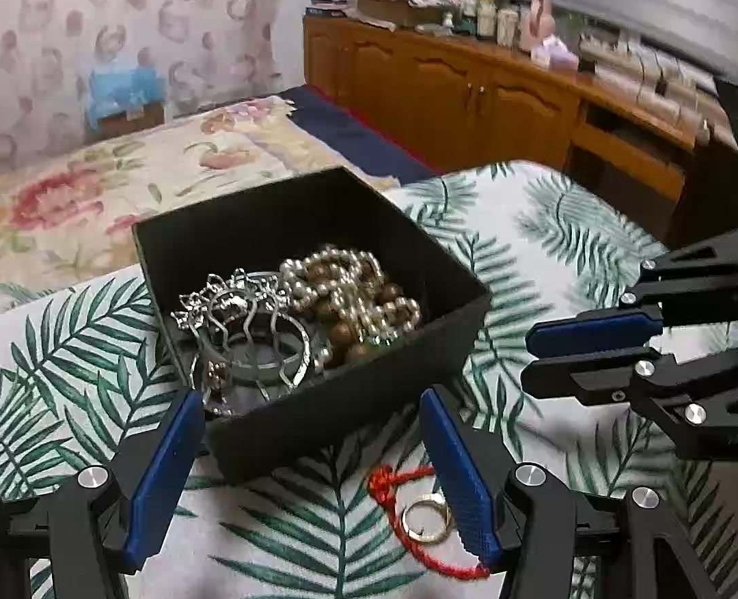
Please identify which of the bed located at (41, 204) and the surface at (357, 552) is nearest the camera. surface at (357, 552)
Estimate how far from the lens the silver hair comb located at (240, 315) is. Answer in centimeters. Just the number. 20.8
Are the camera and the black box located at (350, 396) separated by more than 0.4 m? Nope.
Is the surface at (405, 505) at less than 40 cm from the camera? Yep.
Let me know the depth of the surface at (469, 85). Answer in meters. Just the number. 1.333
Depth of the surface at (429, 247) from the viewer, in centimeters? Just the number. 20.0
